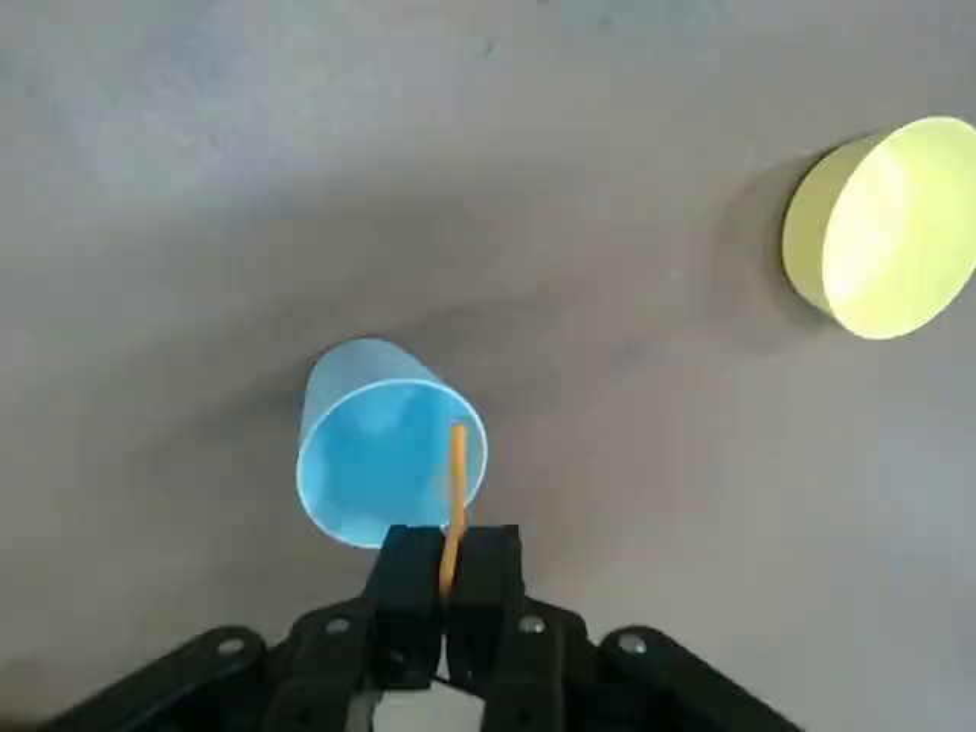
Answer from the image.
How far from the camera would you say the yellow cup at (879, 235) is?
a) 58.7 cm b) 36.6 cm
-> b) 36.6 cm
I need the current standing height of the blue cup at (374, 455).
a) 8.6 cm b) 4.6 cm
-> a) 8.6 cm
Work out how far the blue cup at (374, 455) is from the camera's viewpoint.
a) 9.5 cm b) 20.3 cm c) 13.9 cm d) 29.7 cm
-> d) 29.7 cm
